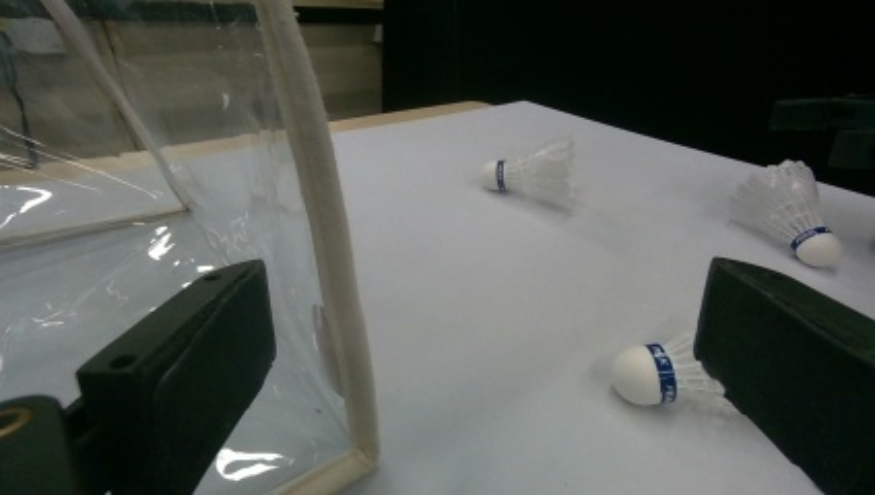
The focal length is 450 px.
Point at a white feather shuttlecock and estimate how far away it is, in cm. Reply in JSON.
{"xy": [657, 372], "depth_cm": 18.8}
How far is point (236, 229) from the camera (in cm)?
30.1
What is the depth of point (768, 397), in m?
0.074
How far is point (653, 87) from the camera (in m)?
0.909
